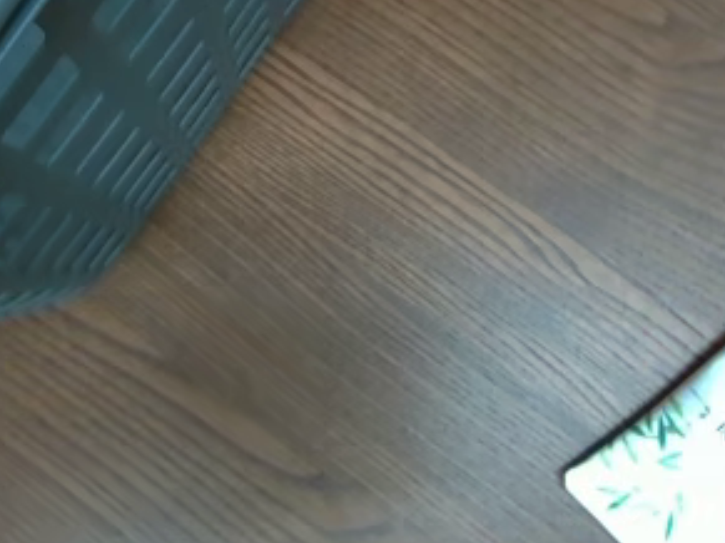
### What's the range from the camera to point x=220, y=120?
approx. 15.9 inches

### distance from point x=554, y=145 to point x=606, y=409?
approx. 5.1 inches

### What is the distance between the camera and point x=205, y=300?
approx. 15.7 inches

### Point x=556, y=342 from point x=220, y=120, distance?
approx. 7.8 inches

